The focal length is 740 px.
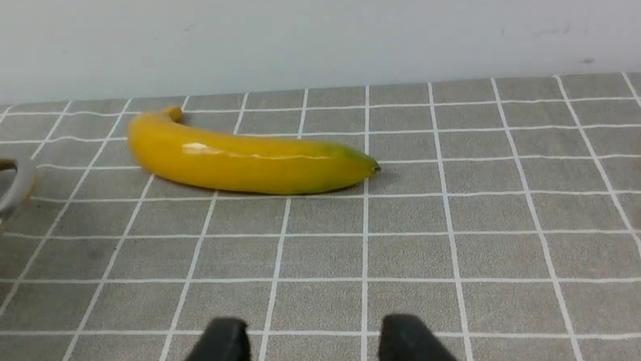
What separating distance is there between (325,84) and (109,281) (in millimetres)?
251

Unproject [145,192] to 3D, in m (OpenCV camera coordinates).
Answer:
(-0.112, 0.008, 0.470)

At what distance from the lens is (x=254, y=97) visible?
22.55 inches

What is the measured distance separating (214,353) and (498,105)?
452mm

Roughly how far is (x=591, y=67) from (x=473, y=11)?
0.10m

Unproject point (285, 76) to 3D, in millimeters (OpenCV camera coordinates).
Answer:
(-27, -82, 574)

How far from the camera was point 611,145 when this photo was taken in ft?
1.53

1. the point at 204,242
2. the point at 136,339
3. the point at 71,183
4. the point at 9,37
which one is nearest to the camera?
the point at 136,339

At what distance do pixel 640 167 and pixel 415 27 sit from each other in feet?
0.62

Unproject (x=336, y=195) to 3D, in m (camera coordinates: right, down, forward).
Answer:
(0.010, 0.009, 0.446)

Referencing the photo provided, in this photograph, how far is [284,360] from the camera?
33.9cm

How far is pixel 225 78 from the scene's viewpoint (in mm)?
578

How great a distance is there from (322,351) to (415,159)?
0.17 m

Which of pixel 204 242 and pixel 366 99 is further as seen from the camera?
pixel 366 99

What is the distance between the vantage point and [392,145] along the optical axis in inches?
19.28

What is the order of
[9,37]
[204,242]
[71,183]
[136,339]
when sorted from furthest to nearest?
[9,37], [71,183], [204,242], [136,339]

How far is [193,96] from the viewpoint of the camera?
582mm

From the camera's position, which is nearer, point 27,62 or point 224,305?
point 224,305

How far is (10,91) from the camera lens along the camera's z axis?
0.59m

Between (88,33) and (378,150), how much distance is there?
0.25m

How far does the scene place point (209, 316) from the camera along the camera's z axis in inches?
14.44

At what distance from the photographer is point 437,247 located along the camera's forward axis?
397 mm
